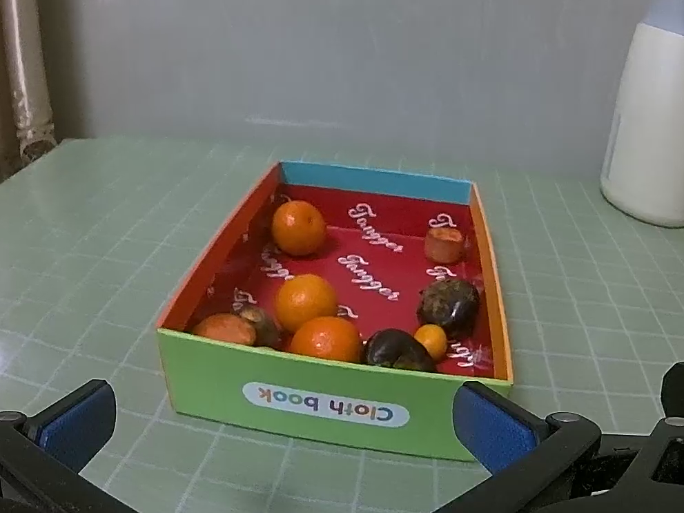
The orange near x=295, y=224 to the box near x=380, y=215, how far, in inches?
3.3
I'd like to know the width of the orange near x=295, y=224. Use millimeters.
40
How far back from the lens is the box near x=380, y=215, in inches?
16.3
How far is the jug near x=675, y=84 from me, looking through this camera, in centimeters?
37.1
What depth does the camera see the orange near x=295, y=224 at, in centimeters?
37.0
